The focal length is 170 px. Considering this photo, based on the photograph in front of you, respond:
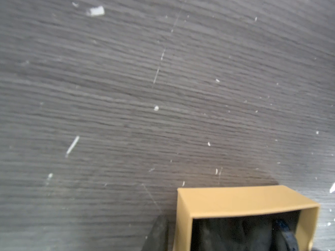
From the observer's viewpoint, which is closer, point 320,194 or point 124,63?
point 124,63

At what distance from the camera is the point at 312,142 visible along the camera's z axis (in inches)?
4.38

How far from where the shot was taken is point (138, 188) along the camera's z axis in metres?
0.090

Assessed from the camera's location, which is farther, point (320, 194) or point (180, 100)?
point (320, 194)

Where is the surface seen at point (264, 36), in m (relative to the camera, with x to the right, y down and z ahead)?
(0.056, -0.048, 0.094)

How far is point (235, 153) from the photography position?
0.327 ft

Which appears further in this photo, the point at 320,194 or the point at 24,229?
the point at 320,194

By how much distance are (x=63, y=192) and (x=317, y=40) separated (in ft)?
0.546

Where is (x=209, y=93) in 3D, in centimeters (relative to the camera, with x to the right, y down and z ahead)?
(2.4, -1.6, 9.2)

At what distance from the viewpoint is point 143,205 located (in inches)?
3.61

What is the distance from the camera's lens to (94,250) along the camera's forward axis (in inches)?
3.51

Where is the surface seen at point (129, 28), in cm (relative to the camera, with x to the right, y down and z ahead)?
(-1.7, -4.2, 8.0)

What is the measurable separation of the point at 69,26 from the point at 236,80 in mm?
84

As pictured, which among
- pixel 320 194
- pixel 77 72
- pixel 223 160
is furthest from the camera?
pixel 320 194

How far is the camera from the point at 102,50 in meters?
0.079

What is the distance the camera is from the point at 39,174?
3.15 inches

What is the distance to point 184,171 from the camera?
0.309 ft

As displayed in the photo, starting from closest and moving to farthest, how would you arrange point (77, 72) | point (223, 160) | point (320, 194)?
point (77, 72), point (223, 160), point (320, 194)

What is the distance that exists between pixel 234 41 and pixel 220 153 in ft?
0.194

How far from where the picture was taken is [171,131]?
90 mm

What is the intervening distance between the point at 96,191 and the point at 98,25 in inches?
2.84

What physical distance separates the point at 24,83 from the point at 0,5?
1.08 inches

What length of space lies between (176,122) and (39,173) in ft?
0.219
